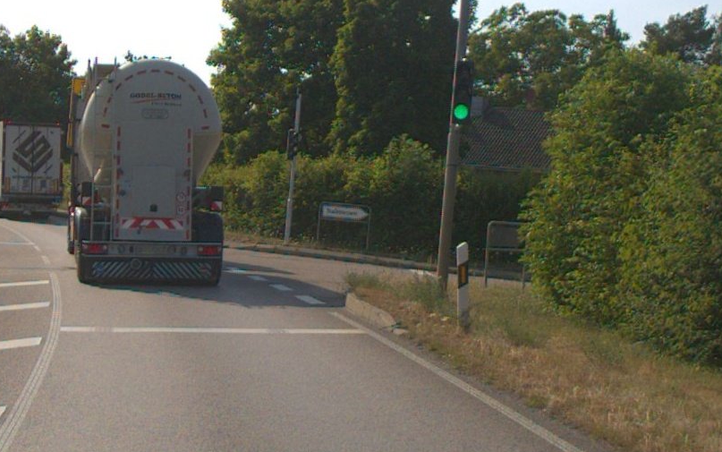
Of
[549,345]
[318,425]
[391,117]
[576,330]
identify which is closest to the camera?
[318,425]

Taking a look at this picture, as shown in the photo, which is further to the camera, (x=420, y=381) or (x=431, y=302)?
(x=431, y=302)

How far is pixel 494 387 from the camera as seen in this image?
40.3 ft

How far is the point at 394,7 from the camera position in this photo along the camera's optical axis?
48.2 m

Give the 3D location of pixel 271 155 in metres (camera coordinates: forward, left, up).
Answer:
(47.40, 2.94, 2.22)

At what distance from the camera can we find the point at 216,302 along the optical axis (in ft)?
68.0

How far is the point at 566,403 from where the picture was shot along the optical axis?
11.1 m

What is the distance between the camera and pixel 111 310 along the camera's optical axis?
1933 centimetres

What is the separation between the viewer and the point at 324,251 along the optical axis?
41.3m

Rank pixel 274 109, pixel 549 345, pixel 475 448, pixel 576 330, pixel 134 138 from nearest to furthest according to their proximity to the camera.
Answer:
pixel 475 448 → pixel 549 345 → pixel 576 330 → pixel 134 138 → pixel 274 109

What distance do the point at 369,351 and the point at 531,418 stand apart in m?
4.43

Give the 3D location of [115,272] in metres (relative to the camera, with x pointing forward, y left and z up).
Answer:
(24.14, 4.14, -0.75)

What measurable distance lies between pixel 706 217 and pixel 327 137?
34.0 m

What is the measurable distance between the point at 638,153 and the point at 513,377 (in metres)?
7.16

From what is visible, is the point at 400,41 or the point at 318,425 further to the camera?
the point at 400,41

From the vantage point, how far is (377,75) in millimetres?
48541

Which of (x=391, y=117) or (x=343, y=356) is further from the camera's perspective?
(x=391, y=117)

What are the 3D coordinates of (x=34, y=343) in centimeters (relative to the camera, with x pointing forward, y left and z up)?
(1482, 339, -116)

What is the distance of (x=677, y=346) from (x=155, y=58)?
12.6 meters

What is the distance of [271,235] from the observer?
150 feet

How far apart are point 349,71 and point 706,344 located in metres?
34.7

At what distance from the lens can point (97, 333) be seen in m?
16.1

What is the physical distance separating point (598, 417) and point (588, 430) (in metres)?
0.24
